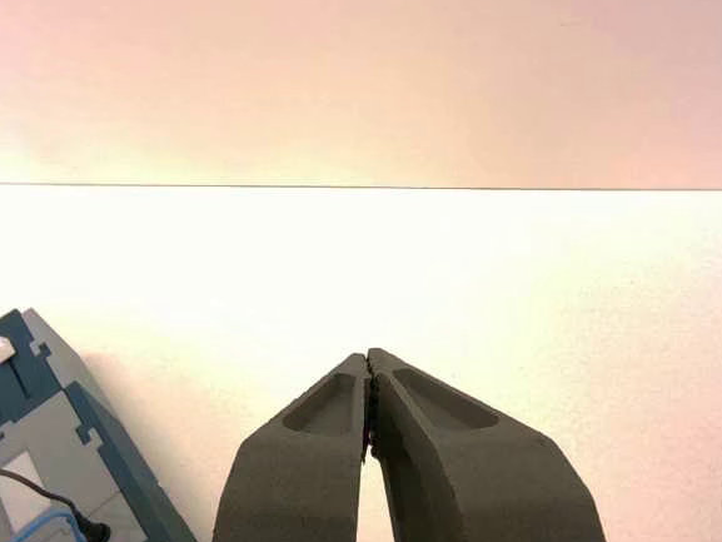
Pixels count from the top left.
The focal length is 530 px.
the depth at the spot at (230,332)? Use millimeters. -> 485
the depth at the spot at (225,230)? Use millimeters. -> 580
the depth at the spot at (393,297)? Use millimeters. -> 489
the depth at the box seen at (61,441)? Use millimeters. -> 333
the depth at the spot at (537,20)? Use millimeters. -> 442
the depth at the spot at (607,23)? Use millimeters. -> 435
